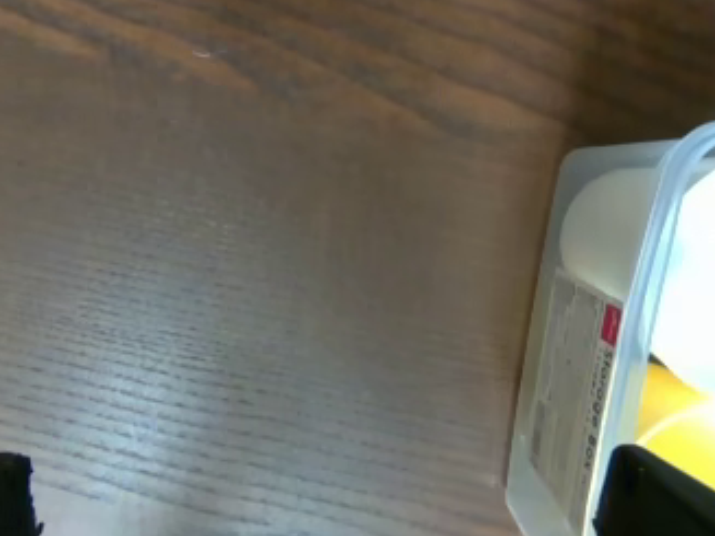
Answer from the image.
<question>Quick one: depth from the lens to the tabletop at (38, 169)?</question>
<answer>26.6 centimetres</answer>
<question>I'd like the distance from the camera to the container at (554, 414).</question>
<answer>27.1 centimetres</answer>
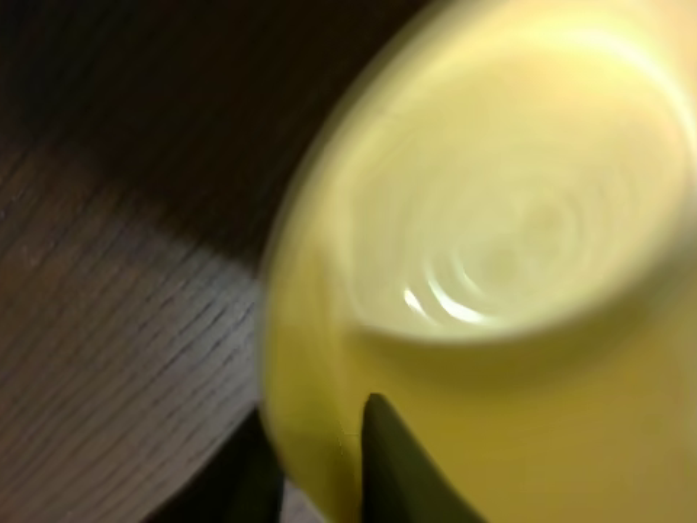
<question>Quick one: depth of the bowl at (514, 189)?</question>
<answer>10.5 centimetres</answer>
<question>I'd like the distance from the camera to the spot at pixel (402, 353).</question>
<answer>11.6 centimetres</answer>
